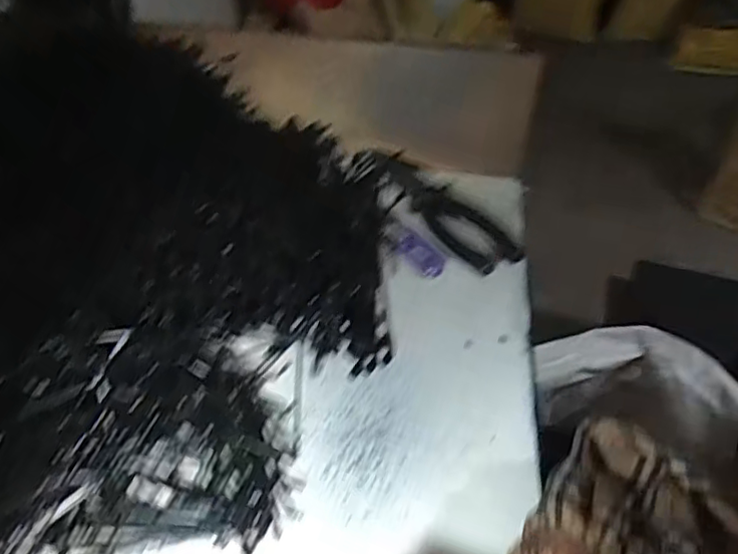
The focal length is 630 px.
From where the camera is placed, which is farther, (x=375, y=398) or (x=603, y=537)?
(x=375, y=398)

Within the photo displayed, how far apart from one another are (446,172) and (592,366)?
35.4 centimetres

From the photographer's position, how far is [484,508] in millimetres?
314

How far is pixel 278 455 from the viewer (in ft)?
1.105

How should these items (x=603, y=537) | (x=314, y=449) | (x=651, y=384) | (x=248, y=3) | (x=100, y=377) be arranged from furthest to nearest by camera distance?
(x=248, y=3) → (x=651, y=384) → (x=314, y=449) → (x=100, y=377) → (x=603, y=537)

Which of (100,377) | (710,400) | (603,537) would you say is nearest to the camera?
(603,537)

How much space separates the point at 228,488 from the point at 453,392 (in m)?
0.140

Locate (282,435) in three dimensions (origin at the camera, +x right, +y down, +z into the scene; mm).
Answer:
(-48, 88, 348)

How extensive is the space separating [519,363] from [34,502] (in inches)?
10.77

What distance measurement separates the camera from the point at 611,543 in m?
0.233

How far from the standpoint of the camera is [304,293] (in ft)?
1.282

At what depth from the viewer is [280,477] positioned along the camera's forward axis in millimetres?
328

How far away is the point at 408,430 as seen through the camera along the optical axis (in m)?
0.353

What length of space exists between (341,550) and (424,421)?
0.089 meters

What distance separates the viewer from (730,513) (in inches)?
9.40

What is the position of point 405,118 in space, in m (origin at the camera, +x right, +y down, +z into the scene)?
(0.034, -0.146, 0.582)

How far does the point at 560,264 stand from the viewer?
63.22 inches

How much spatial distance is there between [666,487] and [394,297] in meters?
0.217

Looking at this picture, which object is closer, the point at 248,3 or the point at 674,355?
the point at 674,355

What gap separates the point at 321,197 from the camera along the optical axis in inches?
19.80

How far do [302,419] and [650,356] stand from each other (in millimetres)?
583

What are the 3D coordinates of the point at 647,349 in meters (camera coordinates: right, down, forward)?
(0.349, 0.091, 0.787)

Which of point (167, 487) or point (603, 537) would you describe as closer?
point (603, 537)
